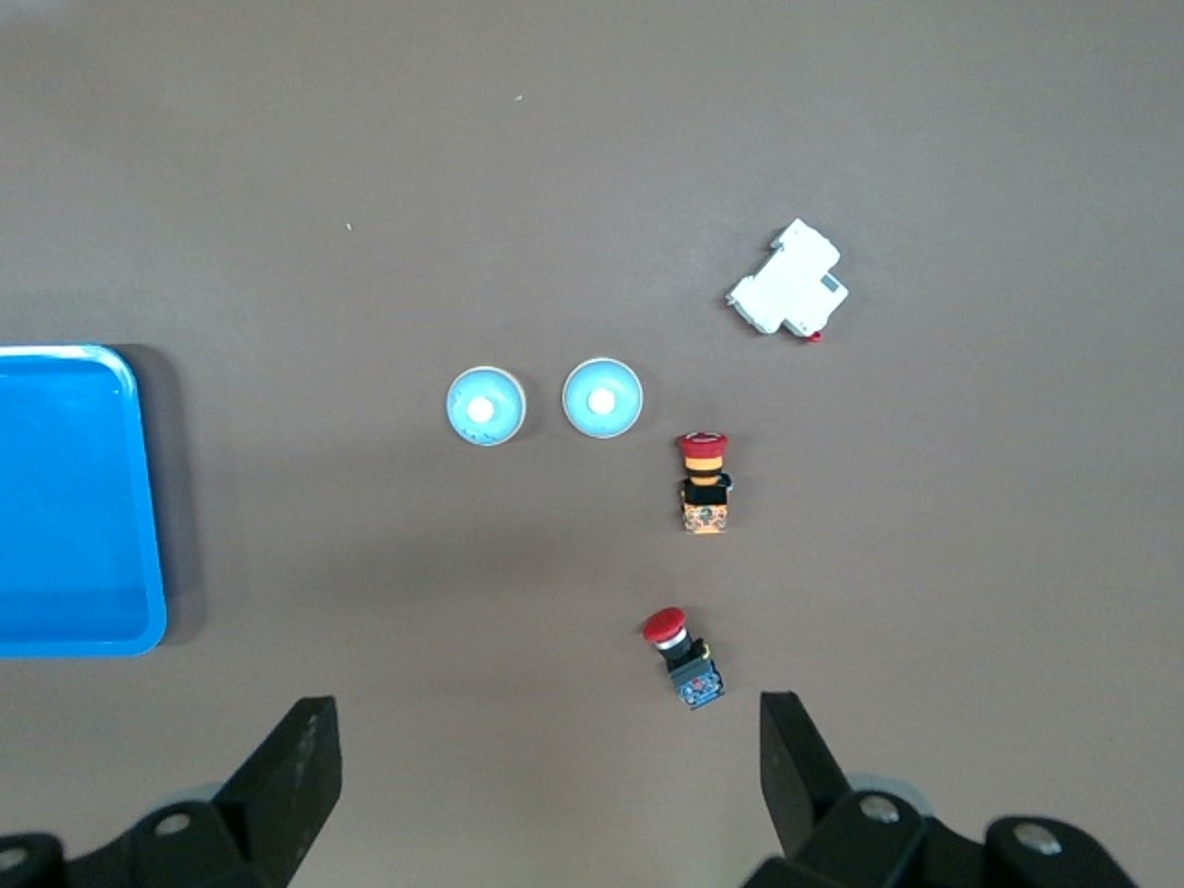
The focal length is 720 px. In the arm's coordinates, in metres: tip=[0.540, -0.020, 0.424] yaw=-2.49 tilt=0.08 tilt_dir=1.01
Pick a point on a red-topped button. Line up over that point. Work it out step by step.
Red-topped button: pixel (663, 628)
Where the gripper would land: (615, 445)
Offset right in the picture ≈ 0.039 m
Offset up in the picture ≈ -0.147 m
Picture right, in the arm's axes = (cos(yaw), sin(yaw)) = (cos(-2.49), sin(-2.49)) = (-0.795, -0.606)
Picture up, in the arm's axes = (-sin(yaw), cos(yaw)) = (0.606, -0.795)
Move = offset right × picture right + offset up × picture up = 0.039 × (-0.795, -0.606) + (-0.147) × (0.606, -0.795) = (-0.120, 0.093) m
Target = tip + move = (0.540, -0.020) + (-0.120, 0.093) = (0.420, 0.073) m
Length of the move = √((-0.120)² + 0.093²) = 0.152 m
Lined up before moving (within 0.02 m)? 0.152 ≥ 0.02, so no
